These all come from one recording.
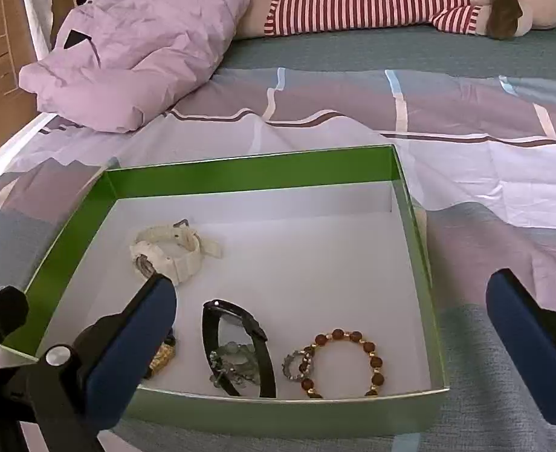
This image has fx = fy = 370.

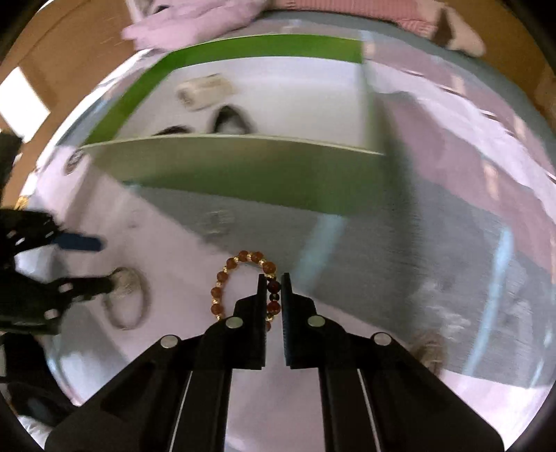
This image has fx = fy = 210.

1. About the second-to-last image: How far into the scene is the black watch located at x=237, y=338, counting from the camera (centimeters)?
Looks like 26.0 centimeters.
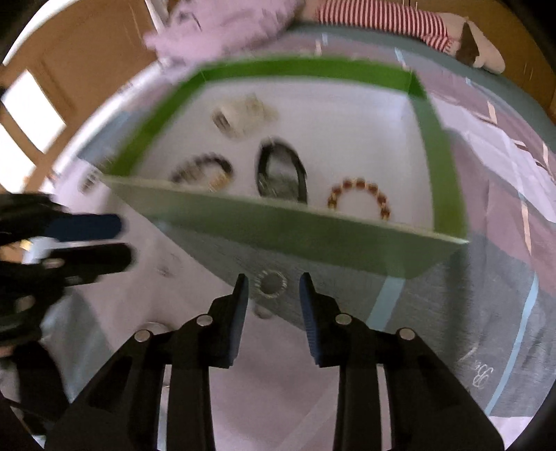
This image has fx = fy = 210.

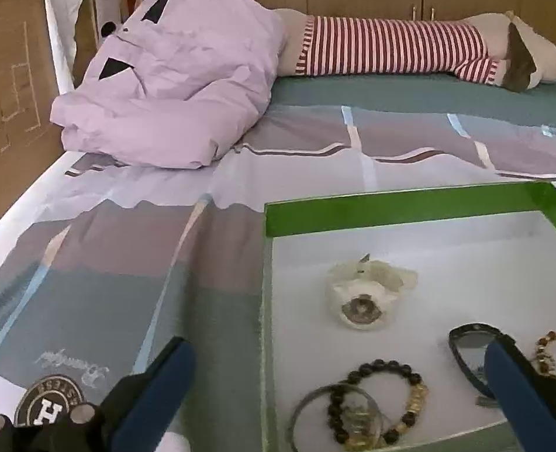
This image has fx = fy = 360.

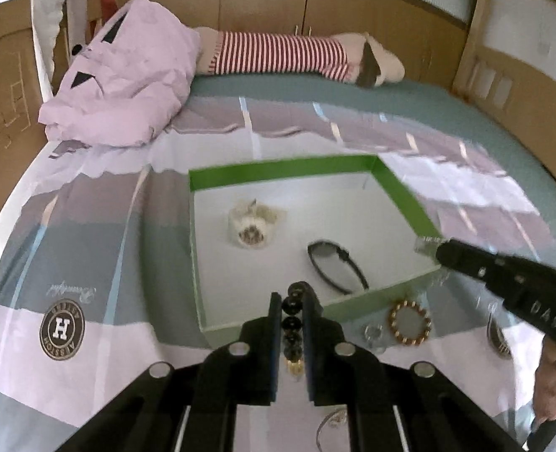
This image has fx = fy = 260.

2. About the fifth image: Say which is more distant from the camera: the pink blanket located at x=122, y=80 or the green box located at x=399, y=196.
The pink blanket is the more distant one.
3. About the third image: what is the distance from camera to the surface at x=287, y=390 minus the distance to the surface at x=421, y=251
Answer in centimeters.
I'd say 2.2 centimeters.
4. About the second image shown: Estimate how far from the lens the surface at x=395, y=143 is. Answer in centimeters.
Somewhere near 17.5 centimeters.
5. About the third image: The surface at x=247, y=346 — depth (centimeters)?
Depth: 13.1 centimeters.
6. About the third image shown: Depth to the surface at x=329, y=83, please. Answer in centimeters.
About 20.2 centimeters.
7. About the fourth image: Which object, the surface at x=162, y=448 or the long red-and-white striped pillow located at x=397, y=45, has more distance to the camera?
The long red-and-white striped pillow located at x=397, y=45 is farther.
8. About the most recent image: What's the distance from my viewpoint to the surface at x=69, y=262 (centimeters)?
It's roughly 27.0 centimeters from the lens.
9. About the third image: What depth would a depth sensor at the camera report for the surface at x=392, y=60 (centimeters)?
29.8 centimeters, roughly.
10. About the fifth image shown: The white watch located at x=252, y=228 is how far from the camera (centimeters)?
It's about 29.4 centimeters away.
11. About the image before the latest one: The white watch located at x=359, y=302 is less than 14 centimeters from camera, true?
no
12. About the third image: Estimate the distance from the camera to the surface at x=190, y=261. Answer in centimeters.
That's 16.8 centimeters.
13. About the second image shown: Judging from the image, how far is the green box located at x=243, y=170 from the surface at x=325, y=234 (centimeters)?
Approximately 7.3 centimeters.
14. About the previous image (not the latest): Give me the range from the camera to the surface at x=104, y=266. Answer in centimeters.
Its depth is about 35.9 centimeters.
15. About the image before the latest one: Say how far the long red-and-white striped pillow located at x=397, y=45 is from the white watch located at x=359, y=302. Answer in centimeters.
~82.5 centimeters
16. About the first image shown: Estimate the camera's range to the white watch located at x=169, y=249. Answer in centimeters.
The camera is 30.1 centimeters from the white watch located at x=169, y=249.
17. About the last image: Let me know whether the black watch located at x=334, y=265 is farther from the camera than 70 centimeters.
no
